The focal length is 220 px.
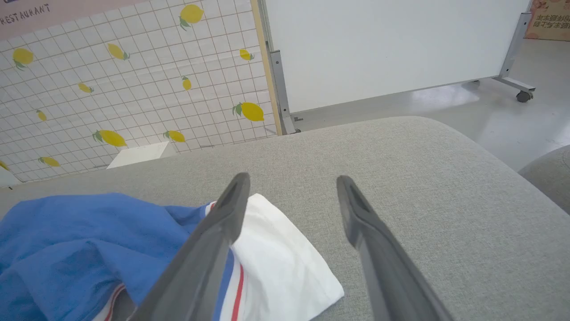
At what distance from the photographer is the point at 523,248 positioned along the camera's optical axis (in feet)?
0.665

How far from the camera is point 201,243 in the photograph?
6.9cm

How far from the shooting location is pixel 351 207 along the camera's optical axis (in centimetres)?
8.8

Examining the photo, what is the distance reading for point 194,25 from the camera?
0.680 meters

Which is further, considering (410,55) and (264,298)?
(410,55)

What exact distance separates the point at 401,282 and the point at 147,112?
3.227 ft

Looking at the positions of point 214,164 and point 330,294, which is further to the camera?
point 214,164

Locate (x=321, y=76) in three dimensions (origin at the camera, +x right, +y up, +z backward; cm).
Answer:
(16.6, 38.0, -99.3)

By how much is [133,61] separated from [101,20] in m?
0.138

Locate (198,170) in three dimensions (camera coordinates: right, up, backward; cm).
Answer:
(-14.2, -1.8, -35.7)

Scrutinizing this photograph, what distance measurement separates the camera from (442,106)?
1.081m

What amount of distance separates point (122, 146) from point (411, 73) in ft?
4.401

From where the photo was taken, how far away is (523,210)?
235 millimetres

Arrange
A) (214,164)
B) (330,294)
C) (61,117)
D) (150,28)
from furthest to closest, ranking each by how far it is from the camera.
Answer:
1. (61,117)
2. (150,28)
3. (214,164)
4. (330,294)

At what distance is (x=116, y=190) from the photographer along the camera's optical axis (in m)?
0.344

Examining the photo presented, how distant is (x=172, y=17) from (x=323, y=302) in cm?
83.3

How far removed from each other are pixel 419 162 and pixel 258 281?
0.260 m

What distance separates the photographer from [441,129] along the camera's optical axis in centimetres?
37.4

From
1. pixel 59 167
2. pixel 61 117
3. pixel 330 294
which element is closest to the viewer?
pixel 330 294

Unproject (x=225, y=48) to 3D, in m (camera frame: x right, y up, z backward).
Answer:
(-0.203, 0.374, -0.728)

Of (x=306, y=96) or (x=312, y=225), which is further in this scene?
(x=306, y=96)

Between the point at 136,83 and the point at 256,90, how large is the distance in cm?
42.8

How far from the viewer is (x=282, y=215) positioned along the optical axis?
0.246m
